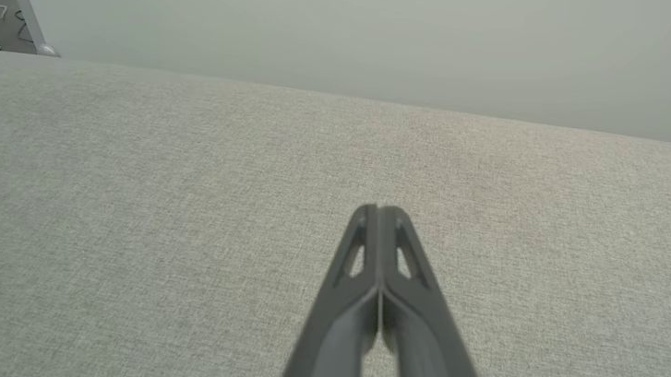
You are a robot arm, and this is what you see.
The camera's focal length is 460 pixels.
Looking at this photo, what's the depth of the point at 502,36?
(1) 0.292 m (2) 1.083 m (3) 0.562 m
3
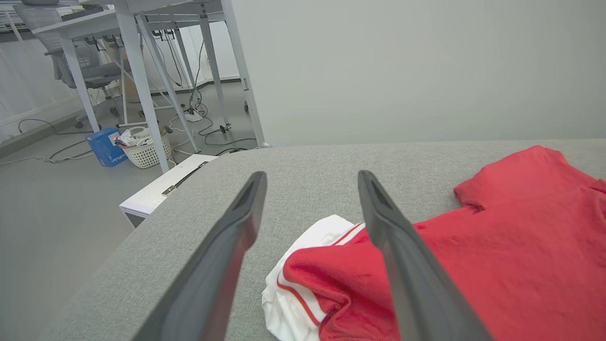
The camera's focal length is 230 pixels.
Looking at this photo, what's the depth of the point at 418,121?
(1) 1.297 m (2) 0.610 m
2
